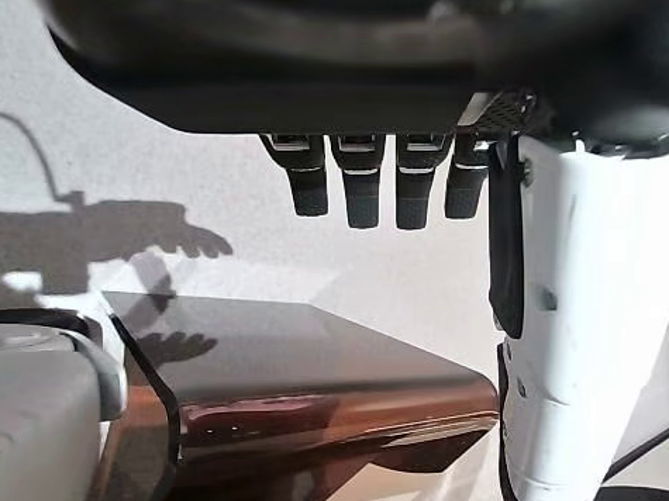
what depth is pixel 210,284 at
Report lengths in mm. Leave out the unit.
516
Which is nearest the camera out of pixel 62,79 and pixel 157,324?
pixel 157,324
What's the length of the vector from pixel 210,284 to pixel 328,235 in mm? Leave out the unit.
153
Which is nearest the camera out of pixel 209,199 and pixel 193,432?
pixel 193,432
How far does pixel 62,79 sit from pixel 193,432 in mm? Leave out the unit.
397
